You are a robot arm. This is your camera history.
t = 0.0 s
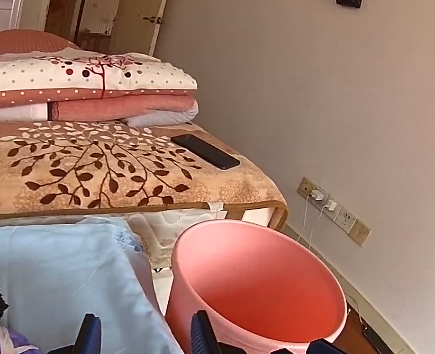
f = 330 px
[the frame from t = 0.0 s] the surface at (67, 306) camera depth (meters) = 0.26
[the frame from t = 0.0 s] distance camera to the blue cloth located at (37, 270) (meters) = 0.28
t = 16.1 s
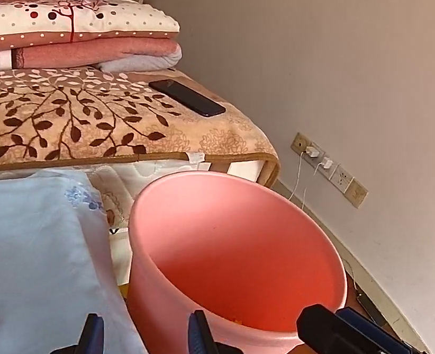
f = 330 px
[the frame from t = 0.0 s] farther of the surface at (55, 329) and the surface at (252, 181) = surface at (252, 181)
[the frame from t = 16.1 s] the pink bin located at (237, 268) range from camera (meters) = 0.42
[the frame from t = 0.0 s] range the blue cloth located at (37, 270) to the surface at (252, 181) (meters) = 0.48
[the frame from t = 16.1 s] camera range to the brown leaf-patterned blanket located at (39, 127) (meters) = 0.39
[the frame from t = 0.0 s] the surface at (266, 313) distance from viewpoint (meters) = 0.46
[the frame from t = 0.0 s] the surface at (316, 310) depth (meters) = 0.39
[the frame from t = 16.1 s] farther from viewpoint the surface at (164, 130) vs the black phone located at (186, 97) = black phone located at (186, 97)
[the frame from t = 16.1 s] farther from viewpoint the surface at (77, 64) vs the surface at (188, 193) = surface at (77, 64)
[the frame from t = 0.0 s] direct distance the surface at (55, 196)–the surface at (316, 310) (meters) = 0.40
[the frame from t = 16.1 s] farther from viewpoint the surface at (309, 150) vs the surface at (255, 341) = surface at (309, 150)
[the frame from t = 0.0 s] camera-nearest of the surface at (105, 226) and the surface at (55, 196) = surface at (105, 226)
